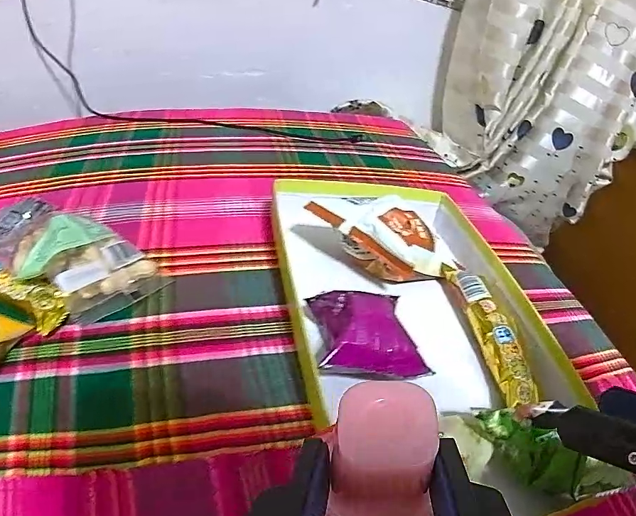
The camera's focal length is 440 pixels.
Prompt: How much greater is the camera distance to the curtain at (577, 43) than to the pink jelly cup at (389, 426)? Tell me briefly.
Response: Looks like 21.3in.

Prompt: How much greater is the camera distance to the spot at pixel (543, 191) than to the spot at pixel (28, 379)? Tell me briefly.
Response: Looks like 26.2in.

Prompt: How much greater is the camera distance to the spot at pixel (635, 240) than to the spot at pixel (77, 400)? Tell me briefly.
Response: Looks like 23.9in.

